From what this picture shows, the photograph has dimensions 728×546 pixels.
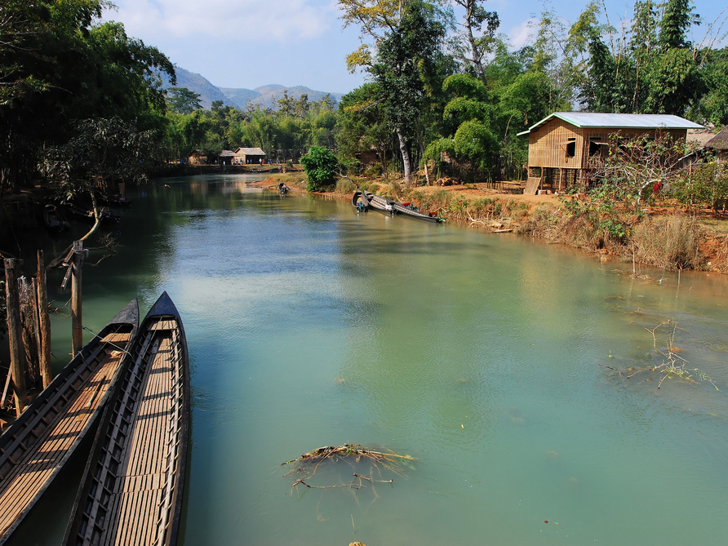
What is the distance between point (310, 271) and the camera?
15.8 meters

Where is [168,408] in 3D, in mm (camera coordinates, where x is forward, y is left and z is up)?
(6798, 2509, -1740)

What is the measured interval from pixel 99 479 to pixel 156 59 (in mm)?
18574

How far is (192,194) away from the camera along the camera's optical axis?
39.2 m

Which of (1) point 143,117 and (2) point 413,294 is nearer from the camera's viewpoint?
(2) point 413,294

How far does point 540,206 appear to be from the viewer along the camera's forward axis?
2035 cm

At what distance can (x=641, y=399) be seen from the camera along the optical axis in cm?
804

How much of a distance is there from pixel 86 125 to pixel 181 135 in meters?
47.6

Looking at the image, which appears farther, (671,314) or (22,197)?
(22,197)

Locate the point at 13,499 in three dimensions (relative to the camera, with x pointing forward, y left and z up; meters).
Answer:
(5.09, 3.35, -2.16)

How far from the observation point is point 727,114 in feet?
80.0

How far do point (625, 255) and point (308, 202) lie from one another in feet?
69.7

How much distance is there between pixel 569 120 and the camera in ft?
65.7

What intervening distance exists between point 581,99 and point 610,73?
3.01m

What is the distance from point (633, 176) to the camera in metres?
16.5

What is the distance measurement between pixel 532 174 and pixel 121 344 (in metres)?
21.3

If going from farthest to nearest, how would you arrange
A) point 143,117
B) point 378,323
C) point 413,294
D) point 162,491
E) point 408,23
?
point 408,23 > point 143,117 > point 413,294 > point 378,323 > point 162,491

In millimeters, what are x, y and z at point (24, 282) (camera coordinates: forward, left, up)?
(7207, 4611, -133)

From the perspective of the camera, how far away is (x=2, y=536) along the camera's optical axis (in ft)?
14.8

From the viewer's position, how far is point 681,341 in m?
10.0

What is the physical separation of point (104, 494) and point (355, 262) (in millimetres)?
12180

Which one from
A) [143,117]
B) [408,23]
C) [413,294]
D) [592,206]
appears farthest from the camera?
[408,23]
